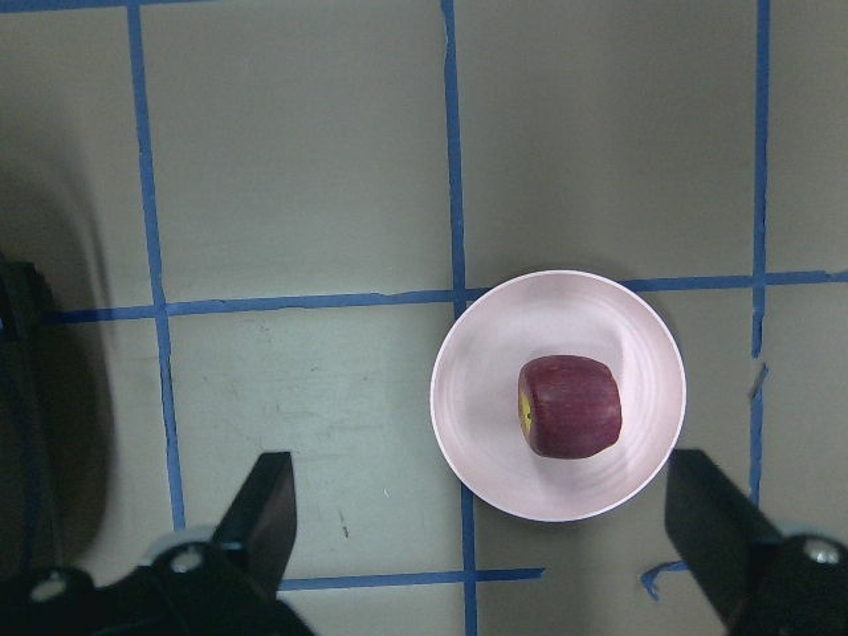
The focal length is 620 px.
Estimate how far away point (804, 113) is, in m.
0.479
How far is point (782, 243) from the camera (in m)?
0.491
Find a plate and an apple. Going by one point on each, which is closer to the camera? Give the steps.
Plate: at (561, 312), depth ~ 49.0 cm
Apple: at (570, 403), depth ~ 42.2 cm
Comparison: 42.2 < 49.0
Closer: apple
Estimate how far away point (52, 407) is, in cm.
49.8
